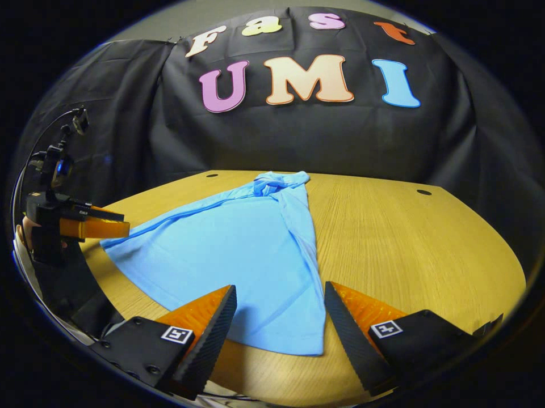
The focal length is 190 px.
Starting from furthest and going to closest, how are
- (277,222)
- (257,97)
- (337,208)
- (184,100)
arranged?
(184,100), (257,97), (337,208), (277,222)

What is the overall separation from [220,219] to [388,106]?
0.74 m

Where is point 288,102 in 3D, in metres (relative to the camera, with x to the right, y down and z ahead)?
(0.061, -0.482, 0.644)

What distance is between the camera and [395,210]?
1.086 ft

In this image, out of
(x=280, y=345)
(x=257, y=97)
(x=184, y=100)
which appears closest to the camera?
(x=280, y=345)

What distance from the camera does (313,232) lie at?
271 mm

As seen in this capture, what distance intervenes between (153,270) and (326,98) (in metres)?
0.80

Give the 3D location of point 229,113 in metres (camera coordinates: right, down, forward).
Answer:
(-0.205, -0.487, 0.741)

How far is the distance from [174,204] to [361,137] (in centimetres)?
69.6

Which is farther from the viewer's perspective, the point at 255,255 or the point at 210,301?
the point at 255,255

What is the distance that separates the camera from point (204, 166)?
0.90 meters

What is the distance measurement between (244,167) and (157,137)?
23.36 inches

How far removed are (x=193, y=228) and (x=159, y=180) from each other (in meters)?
0.85

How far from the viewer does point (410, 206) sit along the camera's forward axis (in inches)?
13.52

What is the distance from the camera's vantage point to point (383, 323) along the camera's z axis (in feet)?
0.20

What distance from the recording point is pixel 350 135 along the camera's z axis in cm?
61.7

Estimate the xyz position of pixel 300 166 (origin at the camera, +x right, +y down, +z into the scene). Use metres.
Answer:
(0.118, -0.182, 0.749)

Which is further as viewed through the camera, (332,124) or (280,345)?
(332,124)

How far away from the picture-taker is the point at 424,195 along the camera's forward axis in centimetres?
41.2

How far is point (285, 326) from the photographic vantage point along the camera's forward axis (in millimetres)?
121

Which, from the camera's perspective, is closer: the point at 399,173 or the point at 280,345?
the point at 280,345

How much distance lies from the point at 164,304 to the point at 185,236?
0.15 metres

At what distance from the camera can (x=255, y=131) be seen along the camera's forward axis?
74.6cm
